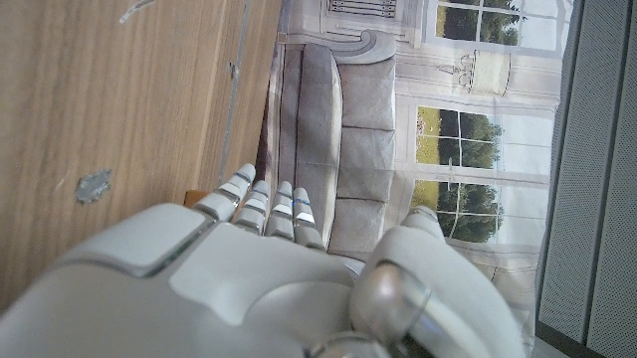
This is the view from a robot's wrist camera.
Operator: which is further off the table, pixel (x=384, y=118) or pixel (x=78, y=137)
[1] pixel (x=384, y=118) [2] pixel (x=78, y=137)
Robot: [1] pixel (x=384, y=118)
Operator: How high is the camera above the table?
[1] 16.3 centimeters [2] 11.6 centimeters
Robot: [2] 11.6 centimeters
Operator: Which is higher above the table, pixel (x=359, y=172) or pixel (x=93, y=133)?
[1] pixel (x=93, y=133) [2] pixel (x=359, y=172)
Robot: [2] pixel (x=359, y=172)
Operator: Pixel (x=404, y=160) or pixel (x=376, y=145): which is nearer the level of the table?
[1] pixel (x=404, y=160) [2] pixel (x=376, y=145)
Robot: [2] pixel (x=376, y=145)
